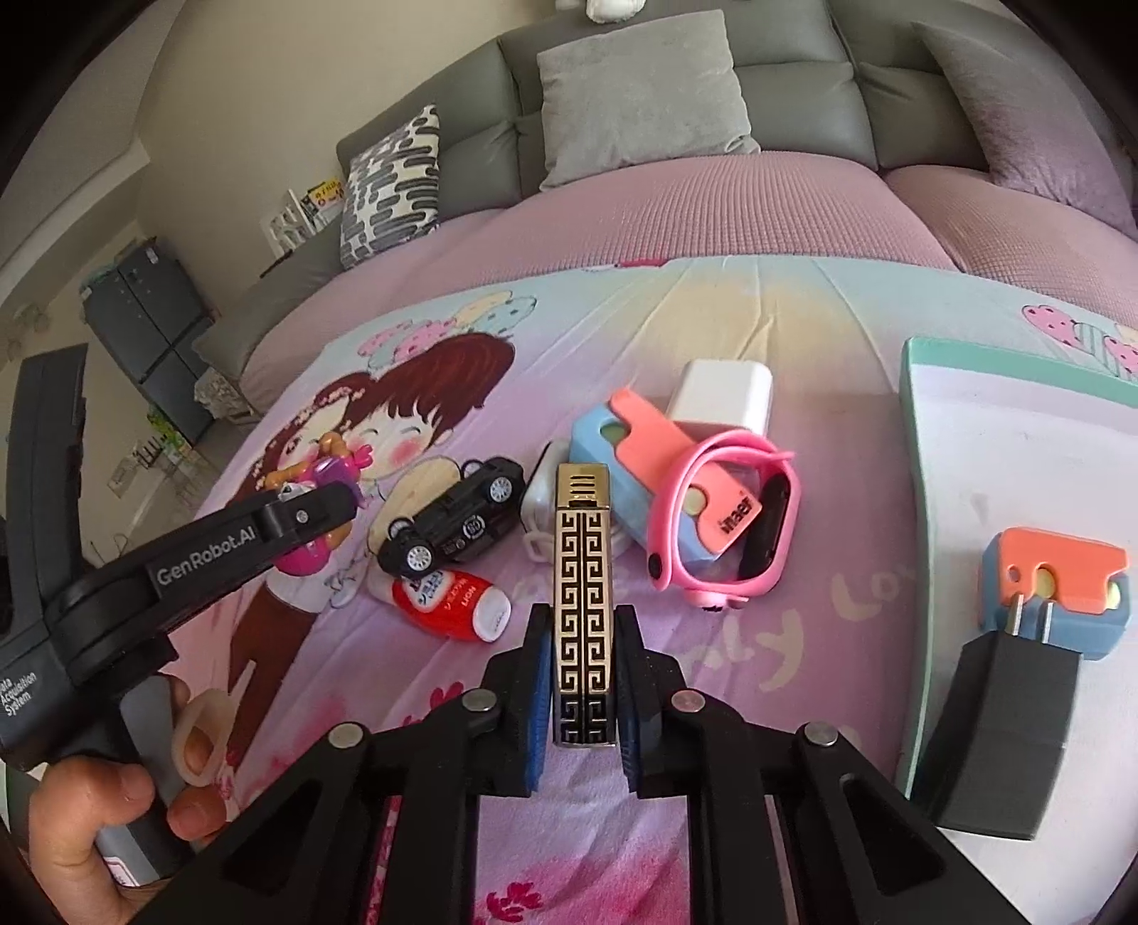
If this shot were printed on clear film and looked at from the front, would the white charger appear on the right or left of the black toy car? Answer: right
Suppose the pink watch gets nudged to the left in the picture; would it end up more centred? Answer: yes
To widen the gap between the black toy car and the pink watch by moving only the pink watch, should it be shoved left or right in the image? Answer: right
Would someone who claims the teal-rimmed tray at (917, 442) lies left of the image centre be mistaken? Answer: yes
